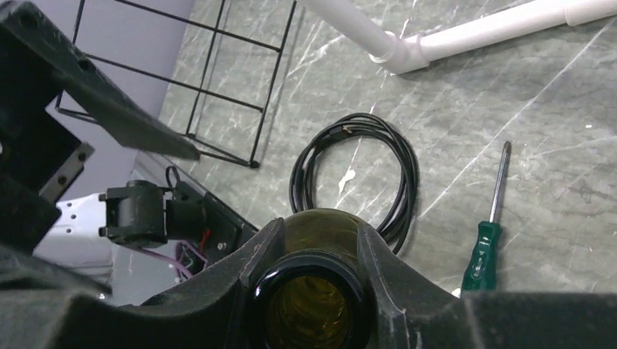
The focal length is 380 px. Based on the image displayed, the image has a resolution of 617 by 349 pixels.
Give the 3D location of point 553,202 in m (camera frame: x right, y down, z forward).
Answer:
(0.203, 0.023, 0.298)

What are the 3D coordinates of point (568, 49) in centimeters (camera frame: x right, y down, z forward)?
(22.1, -10.7, 30.7)

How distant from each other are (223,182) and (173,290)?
542 millimetres

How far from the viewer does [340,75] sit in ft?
1.563

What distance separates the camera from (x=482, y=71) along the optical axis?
35.5 centimetres

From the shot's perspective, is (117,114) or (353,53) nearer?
(117,114)

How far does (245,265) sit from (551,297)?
0.254 feet

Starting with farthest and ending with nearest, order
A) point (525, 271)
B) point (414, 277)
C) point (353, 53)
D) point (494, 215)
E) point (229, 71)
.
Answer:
point (229, 71)
point (353, 53)
point (494, 215)
point (525, 271)
point (414, 277)

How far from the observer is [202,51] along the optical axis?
0.716m

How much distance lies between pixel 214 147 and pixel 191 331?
0.589m

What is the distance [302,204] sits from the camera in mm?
475

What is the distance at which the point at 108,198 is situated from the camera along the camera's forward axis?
512 mm

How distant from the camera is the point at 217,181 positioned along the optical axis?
62.6 cm

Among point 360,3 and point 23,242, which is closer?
point 23,242

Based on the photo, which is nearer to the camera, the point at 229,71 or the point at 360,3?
the point at 360,3

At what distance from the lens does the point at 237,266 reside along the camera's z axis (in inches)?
3.81

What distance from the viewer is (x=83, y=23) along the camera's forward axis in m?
0.672

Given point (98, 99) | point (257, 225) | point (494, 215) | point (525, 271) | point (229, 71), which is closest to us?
point (98, 99)

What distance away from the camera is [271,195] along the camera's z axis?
0.534 meters

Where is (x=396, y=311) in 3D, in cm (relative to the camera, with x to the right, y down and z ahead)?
(1.5, 2.3, 6.3)

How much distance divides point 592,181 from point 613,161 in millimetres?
20

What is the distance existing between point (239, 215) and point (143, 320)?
1.775ft

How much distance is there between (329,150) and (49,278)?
0.329 m
